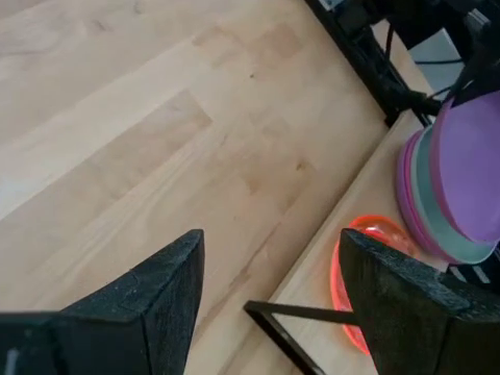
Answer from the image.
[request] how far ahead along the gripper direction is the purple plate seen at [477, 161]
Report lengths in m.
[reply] 0.319 metres
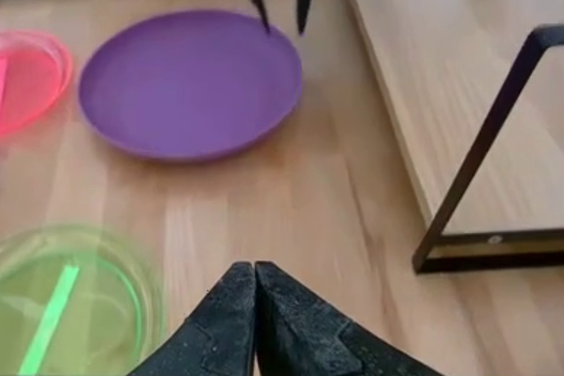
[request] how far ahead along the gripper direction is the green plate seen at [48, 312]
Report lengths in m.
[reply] 0.174 metres
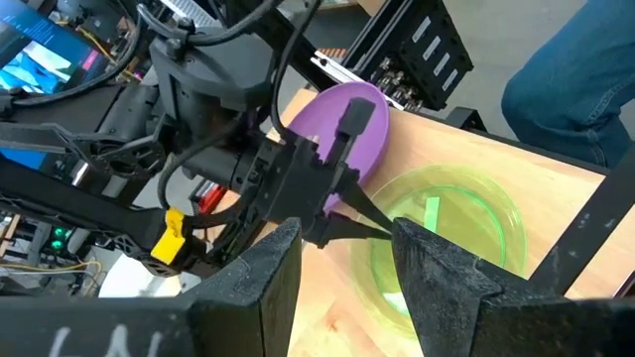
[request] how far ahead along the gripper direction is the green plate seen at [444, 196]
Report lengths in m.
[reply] 0.180 metres
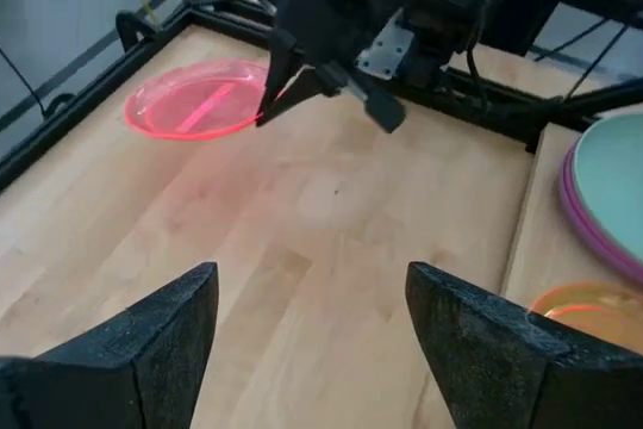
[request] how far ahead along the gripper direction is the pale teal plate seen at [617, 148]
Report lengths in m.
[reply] 0.296 metres
